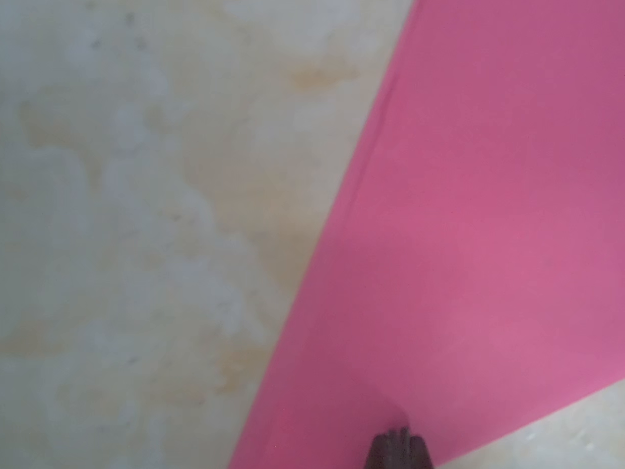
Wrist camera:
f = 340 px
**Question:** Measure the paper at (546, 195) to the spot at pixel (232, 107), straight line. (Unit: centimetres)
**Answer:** Approx. 8.1 centimetres.

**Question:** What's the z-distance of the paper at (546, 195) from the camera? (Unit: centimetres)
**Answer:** Approx. 7.7 centimetres.

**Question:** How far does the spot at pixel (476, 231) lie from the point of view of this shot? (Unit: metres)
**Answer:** Approx. 0.081 metres.

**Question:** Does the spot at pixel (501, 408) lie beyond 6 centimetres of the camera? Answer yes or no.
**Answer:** Yes.

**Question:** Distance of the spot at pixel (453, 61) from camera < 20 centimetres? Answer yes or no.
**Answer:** Yes.

